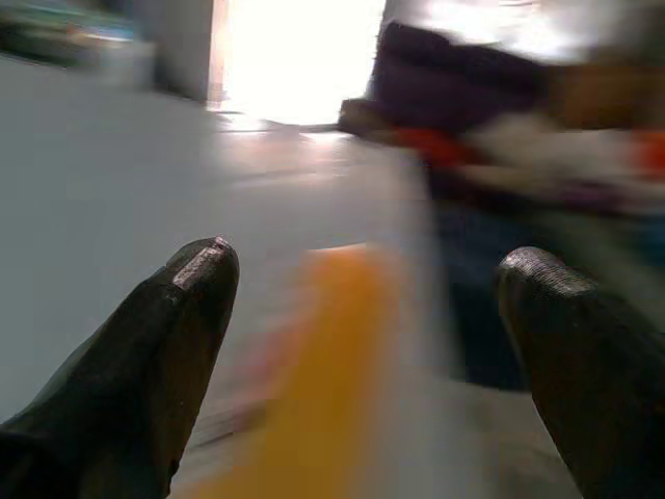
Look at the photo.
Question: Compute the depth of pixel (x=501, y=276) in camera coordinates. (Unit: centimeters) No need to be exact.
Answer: Looks like 10 centimeters.

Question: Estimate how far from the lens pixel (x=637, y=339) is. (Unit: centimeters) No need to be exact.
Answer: I'd estimate 6 centimeters.

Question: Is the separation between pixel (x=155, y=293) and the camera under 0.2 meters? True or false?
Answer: true

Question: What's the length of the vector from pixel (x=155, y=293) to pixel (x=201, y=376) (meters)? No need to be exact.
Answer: I get 0.02 meters.

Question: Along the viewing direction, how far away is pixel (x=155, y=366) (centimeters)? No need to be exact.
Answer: Roughly 6 centimeters.

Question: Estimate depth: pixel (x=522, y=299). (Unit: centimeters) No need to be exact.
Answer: 9 centimeters.

